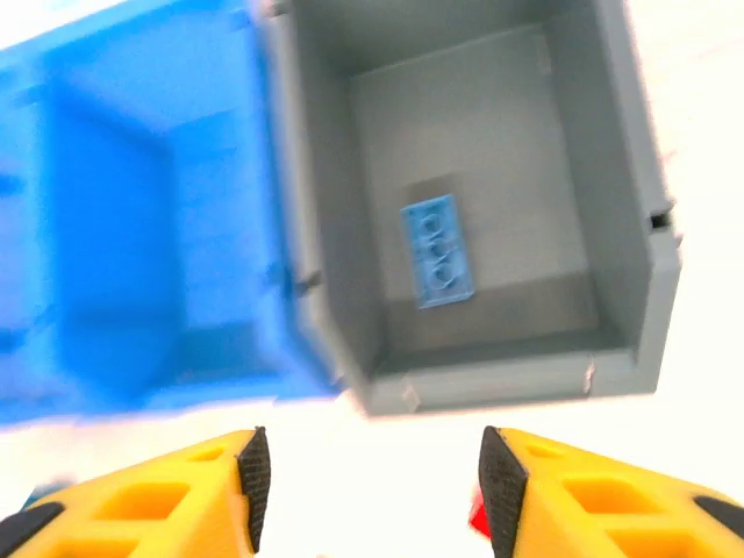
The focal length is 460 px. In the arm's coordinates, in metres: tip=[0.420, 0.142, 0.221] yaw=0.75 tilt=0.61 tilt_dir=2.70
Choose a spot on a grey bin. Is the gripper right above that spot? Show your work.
Grey bin: pixel (505, 105)
Going straight down, the gripper lands at: (446, 374)
Offset right in the picture: about 0.038 m
Offset up in the picture: about 0.171 m
Picture right, in the arm's axes = (cos(yaw), sin(yaw)) = (cos(0.75), sin(0.75)) = (0.732, 0.682)
Picture up, in the arm's axes = (-sin(yaw), cos(yaw)) = (-0.682, 0.732)
Move = offset right * picture right + offset up * picture up = 0.038 * (0.732, 0.682) + 0.171 * (-0.682, 0.732) = (-0.089, 0.151) m
Target = tip + move = (0.420, 0.142) + (-0.089, 0.151) = (0.331, 0.293) m
Length of the move = sqrt((-0.089)^2 + 0.151^2) = 0.175 m
Lined up (within 0.02 m)? 0.175 >= 0.02, so no
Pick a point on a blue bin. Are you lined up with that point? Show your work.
Blue bin: pixel (148, 293)
Going straight down, the gripper lands at: (446, 374)
Offset right in the picture: about -0.216 m
Offset up in the picture: about 0.051 m
Picture right, in the arm's axes = (cos(yaw), sin(yaw)) = (cos(0.75), sin(0.75)) = (0.732, 0.682)
Picture up, in the arm's axes = (-sin(yaw), cos(yaw)) = (-0.682, 0.732)
Move = offset right * picture right + offset up * picture up = -0.216 * (0.732, 0.682) + 0.051 * (-0.682, 0.732) = (-0.193, -0.110) m
Target = tip + move = (0.420, 0.142) + (-0.193, -0.110) = (0.227, 0.032) m
Length of the move = sqrt((-0.193)^2 + (-0.110)^2) = 0.222 m
Lined up (within 0.02 m)? 0.222 >= 0.02, so no
